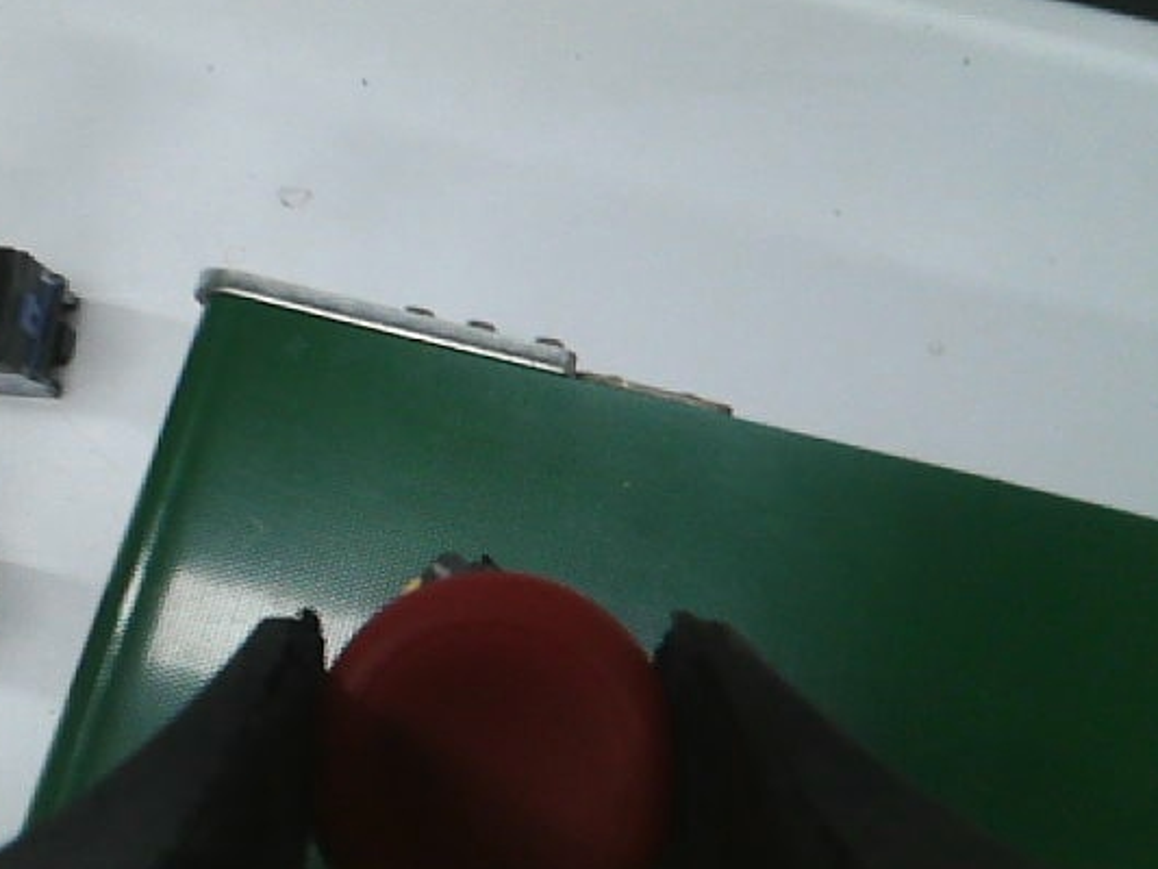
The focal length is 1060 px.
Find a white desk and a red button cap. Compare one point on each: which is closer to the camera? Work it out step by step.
White desk: at (663, 170), depth ≈ 31.9 cm
Red button cap: at (494, 761), depth ≈ 10.8 cm
Compare the depths: 10.8 < 31.9
Answer: red button cap
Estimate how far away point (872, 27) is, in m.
0.329
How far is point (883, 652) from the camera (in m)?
0.221
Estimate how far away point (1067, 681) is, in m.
0.225
